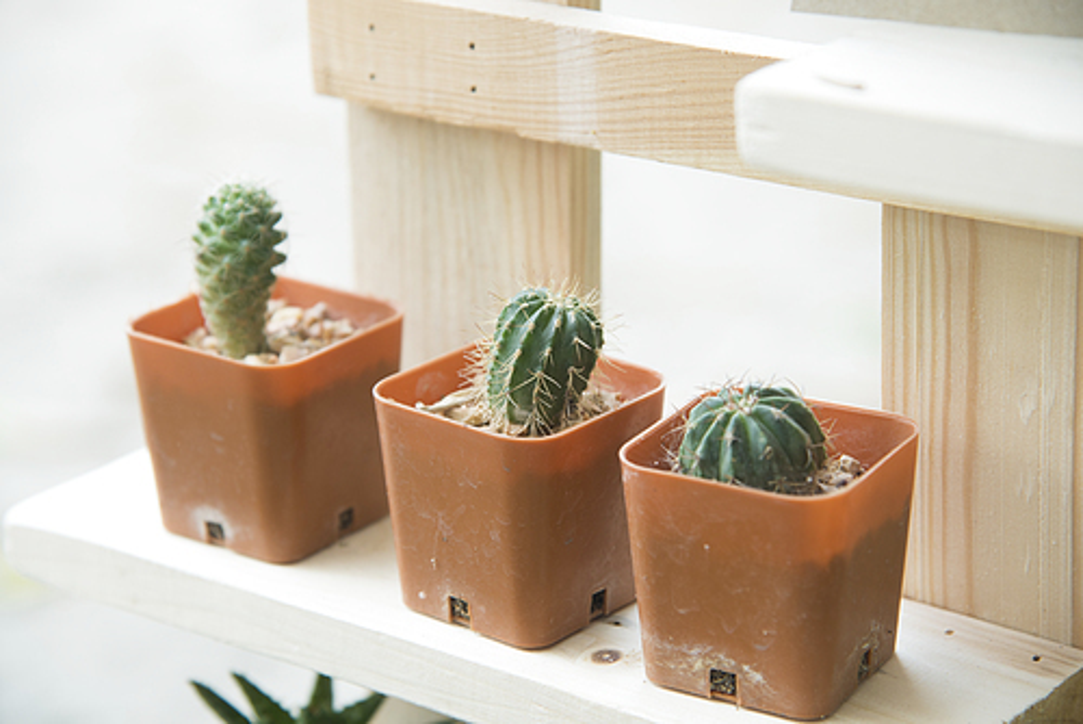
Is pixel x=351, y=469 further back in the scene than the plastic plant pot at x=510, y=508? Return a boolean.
True
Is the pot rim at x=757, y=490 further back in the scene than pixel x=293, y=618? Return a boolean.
False
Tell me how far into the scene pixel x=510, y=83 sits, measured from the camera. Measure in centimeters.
64.1 centimeters.
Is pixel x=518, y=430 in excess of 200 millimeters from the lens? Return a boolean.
True
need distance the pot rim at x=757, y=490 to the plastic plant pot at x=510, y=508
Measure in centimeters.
8.1 centimeters.
